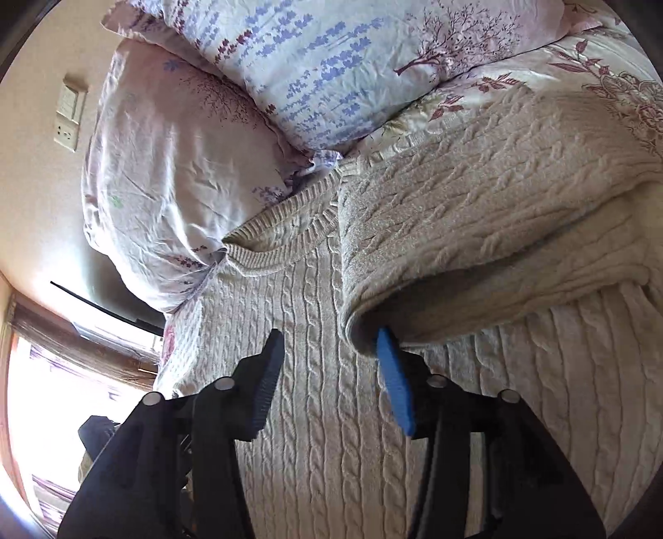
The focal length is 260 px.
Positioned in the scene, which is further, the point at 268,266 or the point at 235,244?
the point at 235,244

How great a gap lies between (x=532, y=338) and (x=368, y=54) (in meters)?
0.210

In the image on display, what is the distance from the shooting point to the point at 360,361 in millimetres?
137

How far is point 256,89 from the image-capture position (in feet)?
0.616

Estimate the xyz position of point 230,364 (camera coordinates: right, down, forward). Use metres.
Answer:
(-0.106, 0.101, 0.241)

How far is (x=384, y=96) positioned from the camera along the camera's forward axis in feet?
0.592

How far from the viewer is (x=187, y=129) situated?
0.210m

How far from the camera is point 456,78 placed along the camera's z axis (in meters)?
0.159

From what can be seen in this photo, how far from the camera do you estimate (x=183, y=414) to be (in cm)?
6.3

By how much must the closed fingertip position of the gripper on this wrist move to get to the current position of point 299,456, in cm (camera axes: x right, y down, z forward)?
(-2.2, 8.6, 0.4)

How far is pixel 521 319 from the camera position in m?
0.087

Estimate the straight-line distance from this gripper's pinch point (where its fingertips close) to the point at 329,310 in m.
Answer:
0.044

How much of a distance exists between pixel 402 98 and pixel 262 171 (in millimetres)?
166

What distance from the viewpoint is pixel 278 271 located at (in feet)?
0.802

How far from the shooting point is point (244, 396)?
7.1 cm

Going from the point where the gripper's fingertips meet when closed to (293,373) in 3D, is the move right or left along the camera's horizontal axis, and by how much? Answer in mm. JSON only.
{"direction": "left", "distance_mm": 28}

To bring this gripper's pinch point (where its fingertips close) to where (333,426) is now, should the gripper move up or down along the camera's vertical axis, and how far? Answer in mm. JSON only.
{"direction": "down", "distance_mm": 56}

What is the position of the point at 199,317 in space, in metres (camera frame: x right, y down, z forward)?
(-0.214, 0.079, 0.371)

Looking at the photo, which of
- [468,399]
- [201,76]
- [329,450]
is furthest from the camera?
[201,76]

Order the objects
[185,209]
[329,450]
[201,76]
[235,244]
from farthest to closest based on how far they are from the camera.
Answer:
[235,244] → [185,209] → [201,76] → [329,450]

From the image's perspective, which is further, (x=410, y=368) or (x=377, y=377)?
(x=377, y=377)

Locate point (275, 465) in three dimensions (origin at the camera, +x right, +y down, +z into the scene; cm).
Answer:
(-4.1, 14.3, 14.3)

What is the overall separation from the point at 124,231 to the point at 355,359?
0.410 m

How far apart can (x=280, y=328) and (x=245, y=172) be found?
17.2 cm

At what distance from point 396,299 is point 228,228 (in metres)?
0.261

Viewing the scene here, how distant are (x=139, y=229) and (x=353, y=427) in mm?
392

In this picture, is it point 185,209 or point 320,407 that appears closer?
point 320,407
